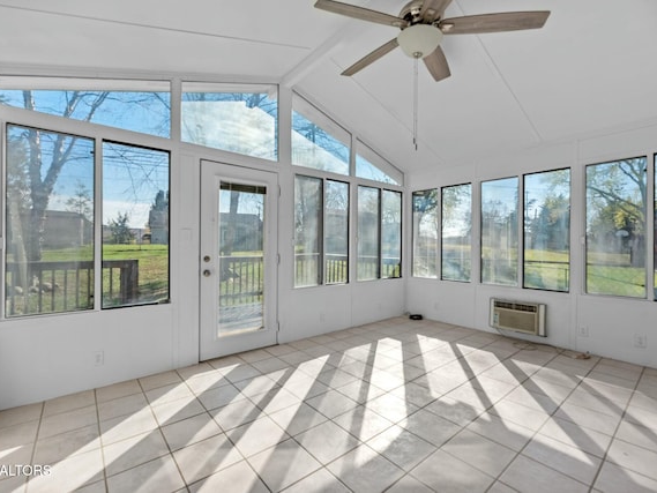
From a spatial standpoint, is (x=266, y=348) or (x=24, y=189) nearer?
(x=24, y=189)

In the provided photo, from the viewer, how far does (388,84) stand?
3781mm

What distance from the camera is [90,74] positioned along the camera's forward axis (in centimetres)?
283

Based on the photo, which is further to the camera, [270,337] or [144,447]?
[270,337]

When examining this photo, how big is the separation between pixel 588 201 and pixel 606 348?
66.5 inches

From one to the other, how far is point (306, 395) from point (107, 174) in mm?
2653

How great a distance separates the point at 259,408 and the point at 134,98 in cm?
305

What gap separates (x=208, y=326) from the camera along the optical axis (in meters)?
3.50

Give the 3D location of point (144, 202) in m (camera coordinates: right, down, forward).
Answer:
(-1.79, -0.43, 3.12)

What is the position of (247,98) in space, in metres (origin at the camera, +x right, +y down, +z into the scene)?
(-0.97, -1.76, 3.86)

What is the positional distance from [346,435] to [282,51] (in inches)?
139

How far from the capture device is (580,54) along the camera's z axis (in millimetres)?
2924

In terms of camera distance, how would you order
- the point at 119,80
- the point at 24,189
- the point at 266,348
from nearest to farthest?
the point at 24,189 → the point at 119,80 → the point at 266,348

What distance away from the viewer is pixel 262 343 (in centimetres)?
393

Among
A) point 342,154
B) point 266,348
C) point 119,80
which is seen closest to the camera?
point 119,80

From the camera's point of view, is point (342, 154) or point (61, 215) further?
point (342, 154)

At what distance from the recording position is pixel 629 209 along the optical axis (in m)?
3.75

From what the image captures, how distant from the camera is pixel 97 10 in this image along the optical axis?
220 cm

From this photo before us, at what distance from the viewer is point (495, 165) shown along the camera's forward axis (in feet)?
15.4

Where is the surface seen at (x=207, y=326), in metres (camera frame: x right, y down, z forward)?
(-1.31, 0.86, 3.49)

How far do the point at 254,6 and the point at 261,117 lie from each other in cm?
146

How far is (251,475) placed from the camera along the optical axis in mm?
1815

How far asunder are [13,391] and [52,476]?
3.72 feet
